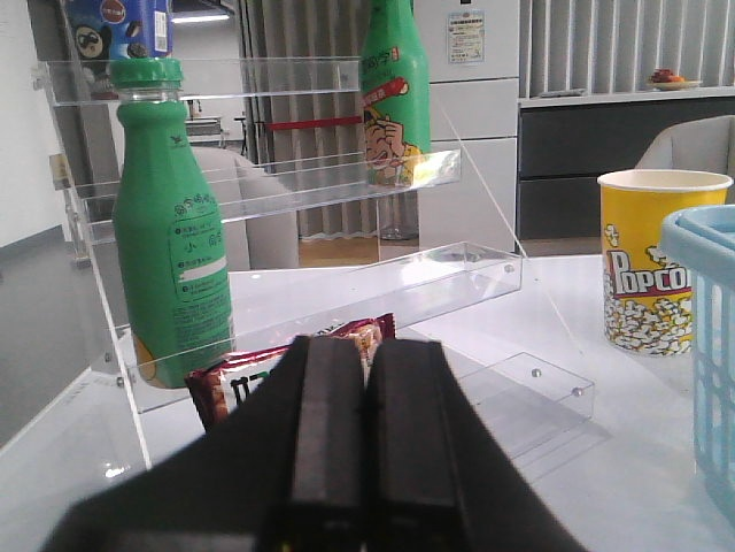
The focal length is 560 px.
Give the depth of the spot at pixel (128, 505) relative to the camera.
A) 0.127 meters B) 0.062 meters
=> B
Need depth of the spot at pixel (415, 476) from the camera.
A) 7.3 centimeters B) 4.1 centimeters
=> A
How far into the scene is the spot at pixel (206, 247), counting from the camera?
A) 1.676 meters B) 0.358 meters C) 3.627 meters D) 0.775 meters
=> B
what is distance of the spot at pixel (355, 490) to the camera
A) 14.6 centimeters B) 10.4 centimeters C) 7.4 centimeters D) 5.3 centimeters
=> C
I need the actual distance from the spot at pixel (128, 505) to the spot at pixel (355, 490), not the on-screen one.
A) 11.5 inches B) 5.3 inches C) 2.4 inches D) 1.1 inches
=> D
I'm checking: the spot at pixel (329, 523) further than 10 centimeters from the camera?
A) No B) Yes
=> A
